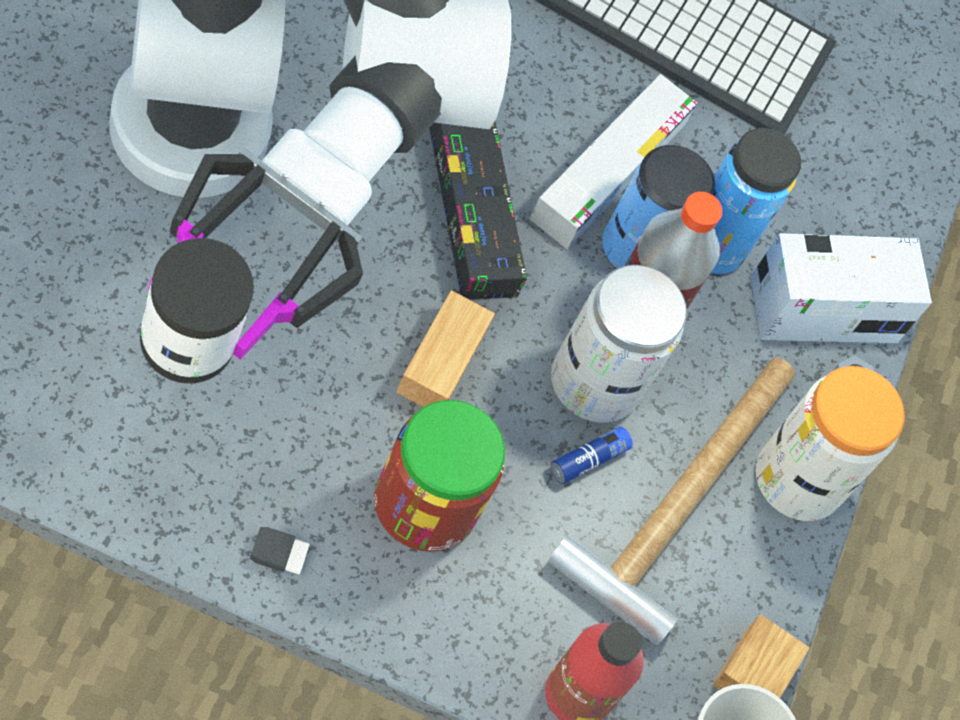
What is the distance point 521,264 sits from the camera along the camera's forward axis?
6.023ft

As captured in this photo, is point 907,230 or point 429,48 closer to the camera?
point 429,48

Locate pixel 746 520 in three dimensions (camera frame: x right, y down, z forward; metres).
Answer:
(0.222, 0.134, 1.813)

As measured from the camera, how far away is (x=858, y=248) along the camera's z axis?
186.9 centimetres

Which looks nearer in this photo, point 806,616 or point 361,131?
point 361,131

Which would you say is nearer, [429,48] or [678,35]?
[429,48]

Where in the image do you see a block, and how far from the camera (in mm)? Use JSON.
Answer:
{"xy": [445, 351], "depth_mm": 1784}

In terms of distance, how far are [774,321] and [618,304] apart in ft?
0.685

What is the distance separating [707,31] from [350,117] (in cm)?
53.2

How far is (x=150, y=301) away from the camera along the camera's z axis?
1489 millimetres

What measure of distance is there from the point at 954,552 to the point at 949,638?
121 mm

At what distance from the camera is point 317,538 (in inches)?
67.69

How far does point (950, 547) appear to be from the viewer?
2.829m

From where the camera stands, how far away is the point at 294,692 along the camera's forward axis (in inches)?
100.08

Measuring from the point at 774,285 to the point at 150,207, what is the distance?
53.4cm

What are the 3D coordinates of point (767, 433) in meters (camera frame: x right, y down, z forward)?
(0.245, 0.063, 1.855)

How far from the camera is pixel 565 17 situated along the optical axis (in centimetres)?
200.6

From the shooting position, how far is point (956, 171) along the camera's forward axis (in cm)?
203.0
